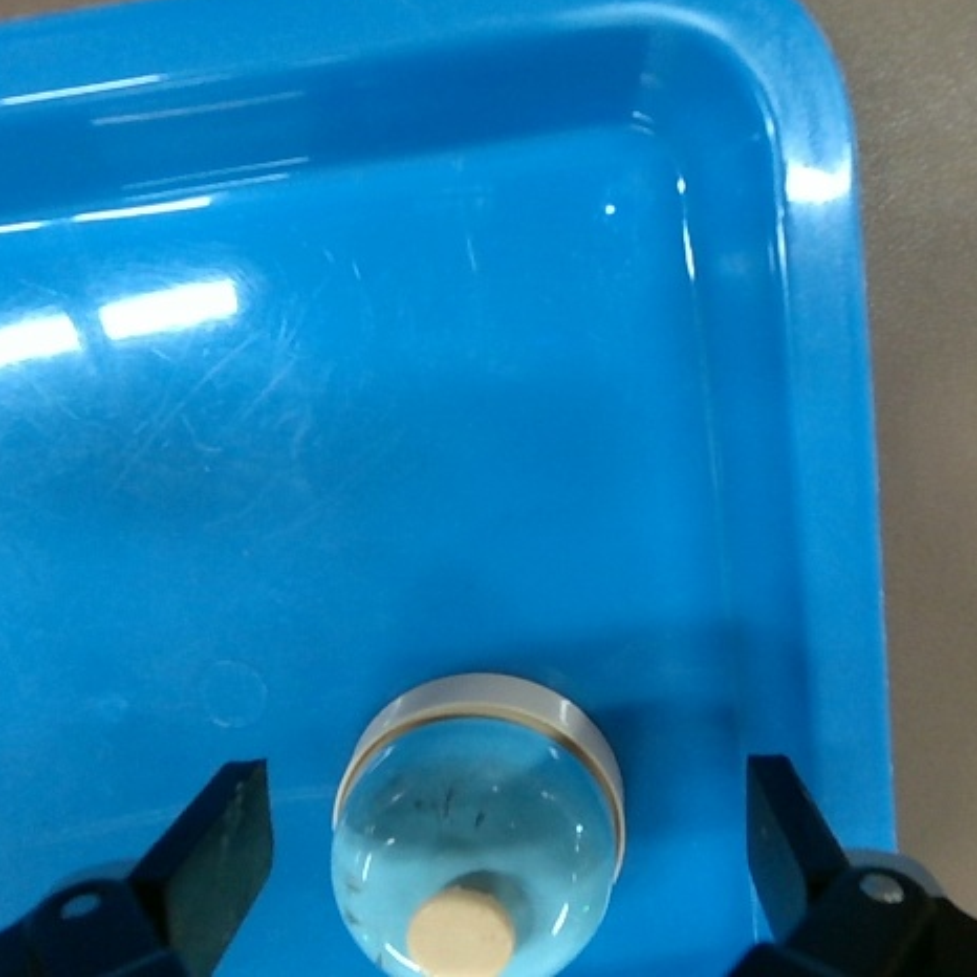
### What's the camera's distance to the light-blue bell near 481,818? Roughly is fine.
6 inches.

